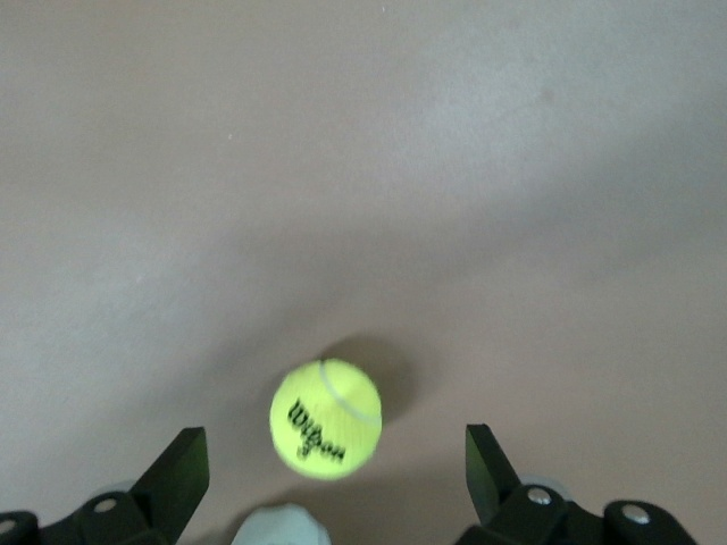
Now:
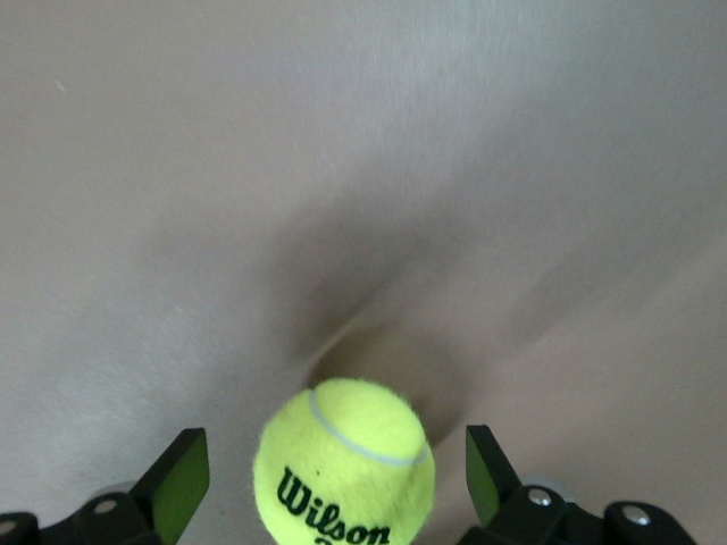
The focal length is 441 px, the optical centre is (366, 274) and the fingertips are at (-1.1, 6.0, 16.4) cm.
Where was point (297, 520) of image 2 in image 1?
[296, 429]
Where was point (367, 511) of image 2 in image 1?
[337, 434]
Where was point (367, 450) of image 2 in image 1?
[345, 402]
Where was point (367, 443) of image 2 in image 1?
[346, 398]
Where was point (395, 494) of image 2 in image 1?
[354, 431]
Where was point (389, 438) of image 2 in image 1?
[359, 400]
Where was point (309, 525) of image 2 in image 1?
[302, 433]
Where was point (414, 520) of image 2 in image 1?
[360, 450]
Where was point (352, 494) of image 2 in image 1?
[331, 422]
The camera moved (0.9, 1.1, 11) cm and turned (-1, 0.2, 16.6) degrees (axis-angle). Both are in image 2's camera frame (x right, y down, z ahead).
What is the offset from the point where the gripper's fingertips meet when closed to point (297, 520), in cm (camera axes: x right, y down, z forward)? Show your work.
Same point in image 1: (296, 429)
Lens distortion: small
Without the rotation = (296, 429) rotated by (1, -0.2, -16.6) degrees = (341, 434)
Parallax in y = 434 - 520 = -86 px
Pixels from centre = 434 - 274 = 160 px
Depth = (focal length · move down - pixels from centre · move ahead) / parallax = (441 · 1.1 - 160 · 11) / (-86) = (485.1 - 1760) / (-86) = -1274.9 / (-86) = 14.8 cm
Right of the camera = (x - centre x) · depth / focal length = (297 - 366) · 14.8 / 441 = -2.3 cm
Down from the camera = (y - centre y) · depth / focal length = (520 - 274) · 14.8 / 441 = 8.3 cm
From the fingertips = (right, down, depth) - fingertips = (-2.3, 8.3, 14.8) - (-1.1, 6.0, 16.4) = (-1.2, 2.3, -1.6) cm
Between the fingers? no
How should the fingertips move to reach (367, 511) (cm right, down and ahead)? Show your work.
Same point in image 1: (337, 434)
Lens distortion: small
Without the rotation = (337, 434) rotated by (1, -0.2, -16.6) degrees = (381, 427)
Parallax in y = 427 - 511 = -84 px
Pixels from centre = 427 - 274 = 153 px
Depth = (focal length · move down - pixels from centre · move ahead) / parallax = (441 · 1.1 - 153 · 11) / (-84) = (485.1 - 1683) / (-84) = -1197.9 / (-84) = 14.3 cm
Right of the camera = (x - centre x) · depth / focal length = (367 - 366) · 14.3 / 441 = 0.0 cm
Down from the camera = (y - centre y) · depth / focal length = (511 - 274) · 14.3 / 441 = 7.7 cm
From the fingertips = (right, down, depth) - fingertips = (0.0, 7.7, 14.3) - (-1.1, 6.0, 16.4) = (1.1, 1.7, -2.1) cm
Between the fingers? maybe
